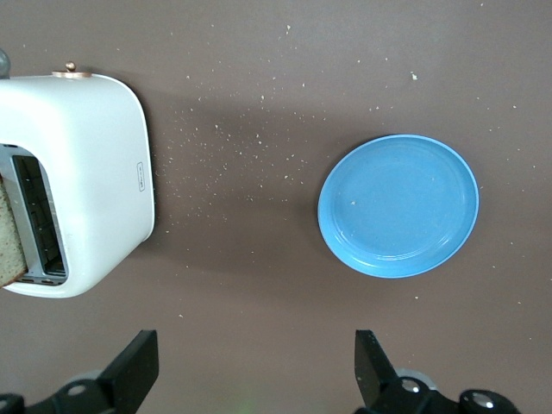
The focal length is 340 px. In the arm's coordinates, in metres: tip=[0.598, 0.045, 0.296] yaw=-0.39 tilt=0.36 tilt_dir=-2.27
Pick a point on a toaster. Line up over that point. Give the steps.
Toaster: pixel (75, 164)
Where the gripper would land: (296, 162)
Offset right in the image ~ -0.193 m
Offset up in the image ~ 0.041 m
Image right, in the arm's axes = (cos(yaw), sin(yaw)) = (cos(-0.39), sin(-0.39)) = (0.925, -0.380)
Image up, in the arm's axes = (-sin(yaw), cos(yaw)) = (0.380, 0.925)
Move = offset right * image right + offset up * image up = -0.193 * (0.925, -0.380) + 0.041 * (0.380, 0.925) = (-0.163, 0.111) m
Target = tip + move = (0.598, 0.045) + (-0.163, 0.111) = (0.435, 0.156) m
Distance to move = sqrt((-0.163)**2 + 0.111**2) = 0.197 m
Lined up before the move (within 0.02 m)? 0.197 >= 0.02, so no
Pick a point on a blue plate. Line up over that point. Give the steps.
Blue plate: pixel (399, 200)
Where the gripper would land: (296, 162)
Offset right in the image ~ 0.136 m
Offset up in the image ~ -0.047 m
Image right, in the arm's axes = (cos(yaw), sin(yaw)) = (cos(-0.39), sin(-0.39)) = (0.925, -0.380)
Image up, in the arm's axes = (-sin(yaw), cos(yaw)) = (0.380, 0.925)
Move = offset right * image right + offset up * image up = 0.136 * (0.925, -0.380) + (-0.047) * (0.380, 0.925) = (0.108, -0.095) m
Target = tip + move = (0.598, 0.045) + (0.108, -0.095) = (0.706, -0.050) m
Distance to move = sqrt(0.108**2 + (-0.095)**2) = 0.144 m
Lined up before the move (within 0.02 m)? 0.144 >= 0.02, so no
